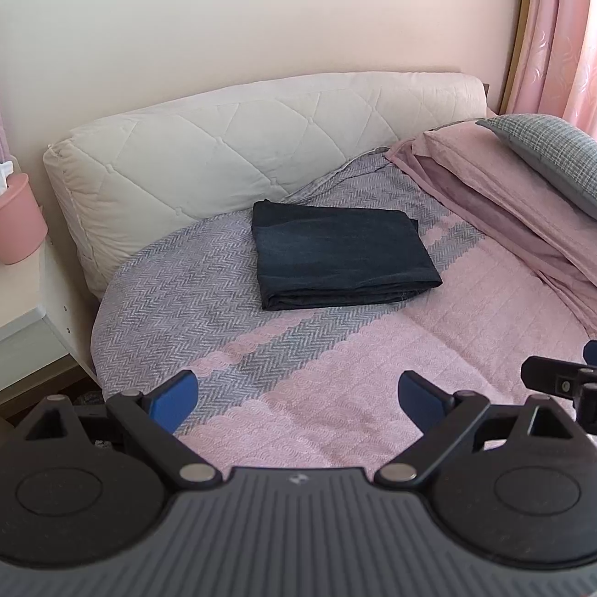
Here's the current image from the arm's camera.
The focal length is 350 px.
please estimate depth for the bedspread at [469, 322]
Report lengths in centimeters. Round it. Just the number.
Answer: 56
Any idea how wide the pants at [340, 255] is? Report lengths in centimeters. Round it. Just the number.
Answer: 32
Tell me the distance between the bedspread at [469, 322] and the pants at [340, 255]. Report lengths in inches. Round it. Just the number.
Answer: 10
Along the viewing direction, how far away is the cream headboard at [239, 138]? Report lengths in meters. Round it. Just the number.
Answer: 0.65
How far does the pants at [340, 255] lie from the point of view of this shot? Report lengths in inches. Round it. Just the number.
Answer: 24
